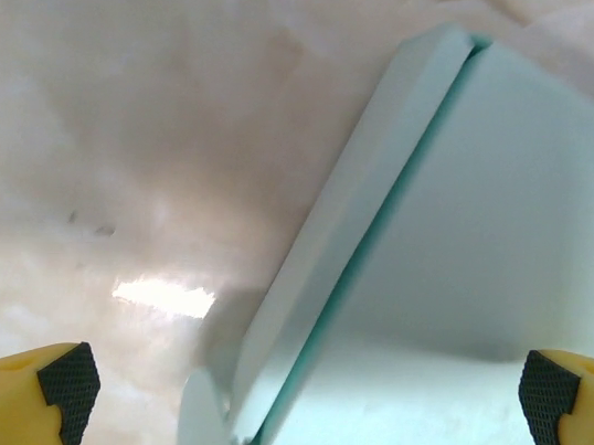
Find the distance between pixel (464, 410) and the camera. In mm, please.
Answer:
Around 103 mm.
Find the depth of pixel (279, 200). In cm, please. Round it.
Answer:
13 cm or so.
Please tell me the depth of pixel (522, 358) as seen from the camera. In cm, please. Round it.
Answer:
Close to 10 cm.
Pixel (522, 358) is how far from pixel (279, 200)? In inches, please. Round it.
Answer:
~3 in
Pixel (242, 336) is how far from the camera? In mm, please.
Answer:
Close to 141 mm.
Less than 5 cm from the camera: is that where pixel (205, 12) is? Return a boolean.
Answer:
false
